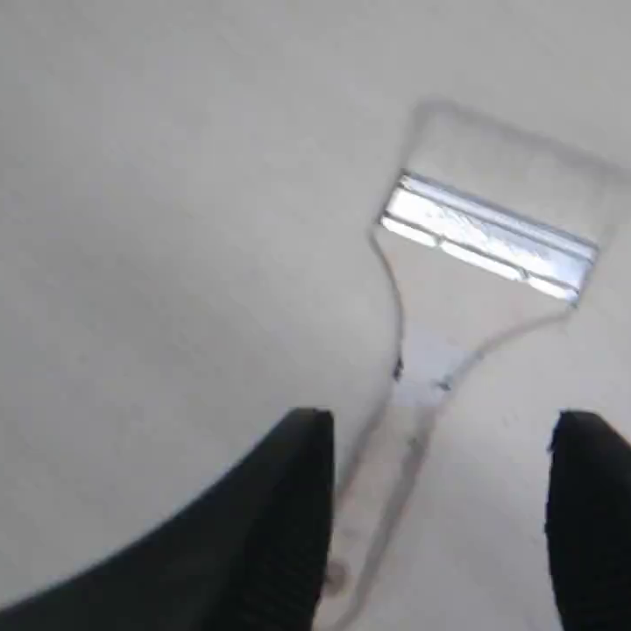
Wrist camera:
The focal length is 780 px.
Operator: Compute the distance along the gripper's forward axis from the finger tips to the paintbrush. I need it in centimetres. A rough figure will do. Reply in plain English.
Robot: The approach depth from the fingertips to the paintbrush is about 23 centimetres.
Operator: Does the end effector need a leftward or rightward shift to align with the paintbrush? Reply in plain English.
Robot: In this image, the paintbrush sits on the gripper's right.
